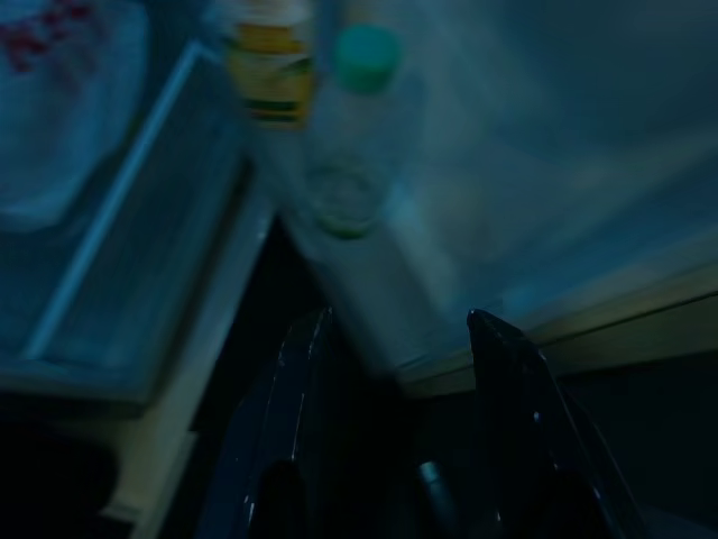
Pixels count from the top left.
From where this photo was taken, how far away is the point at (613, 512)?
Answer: around 67 millimetres
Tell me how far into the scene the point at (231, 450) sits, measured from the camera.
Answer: around 69 millimetres
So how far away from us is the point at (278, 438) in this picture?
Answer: around 68 millimetres
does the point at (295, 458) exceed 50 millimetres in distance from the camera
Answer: yes
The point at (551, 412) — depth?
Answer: around 70 millimetres
